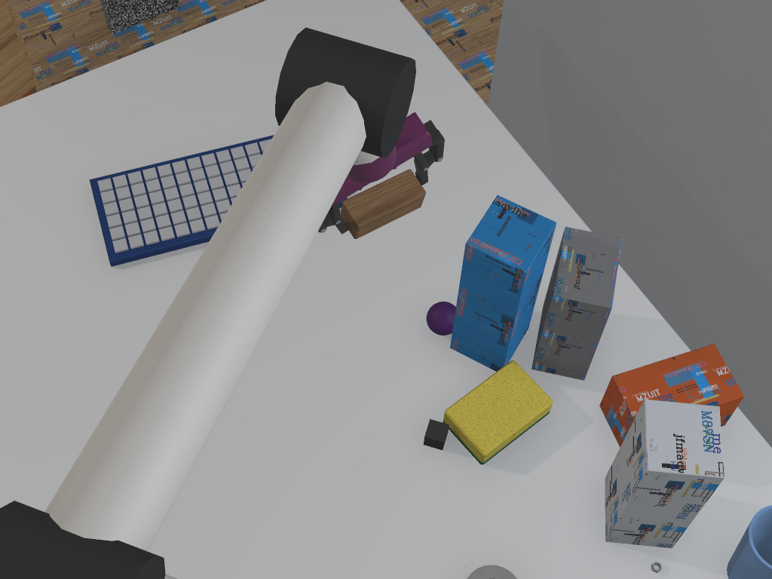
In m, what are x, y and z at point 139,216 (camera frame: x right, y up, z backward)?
(-0.303, 0.089, -1.378)

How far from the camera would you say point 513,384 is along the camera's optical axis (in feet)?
4.12

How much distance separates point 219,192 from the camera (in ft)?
4.59

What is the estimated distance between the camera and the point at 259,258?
0.67 metres

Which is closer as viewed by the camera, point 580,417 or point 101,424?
point 101,424

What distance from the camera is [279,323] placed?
1.32 m

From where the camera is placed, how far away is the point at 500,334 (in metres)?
1.23

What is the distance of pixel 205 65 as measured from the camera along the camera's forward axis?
1531 mm

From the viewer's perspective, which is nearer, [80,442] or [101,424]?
[101,424]

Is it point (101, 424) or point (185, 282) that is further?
point (185, 282)

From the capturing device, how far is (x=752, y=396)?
1783 millimetres

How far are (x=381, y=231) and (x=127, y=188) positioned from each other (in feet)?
1.05

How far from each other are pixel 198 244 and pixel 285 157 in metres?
0.69

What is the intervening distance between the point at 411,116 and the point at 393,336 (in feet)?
1.46

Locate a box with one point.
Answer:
(672, 384)

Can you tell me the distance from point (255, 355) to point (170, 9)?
1.70 m

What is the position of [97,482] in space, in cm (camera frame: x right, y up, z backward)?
(-14.5, -9.7, -56.5)

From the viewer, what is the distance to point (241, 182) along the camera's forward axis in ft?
4.63
